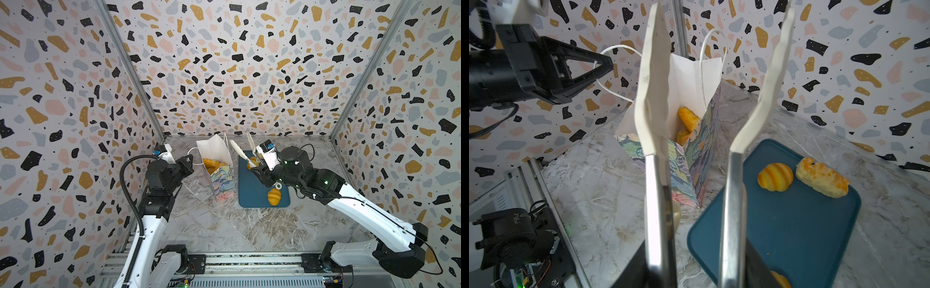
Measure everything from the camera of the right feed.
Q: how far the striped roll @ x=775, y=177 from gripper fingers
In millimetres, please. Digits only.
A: 370
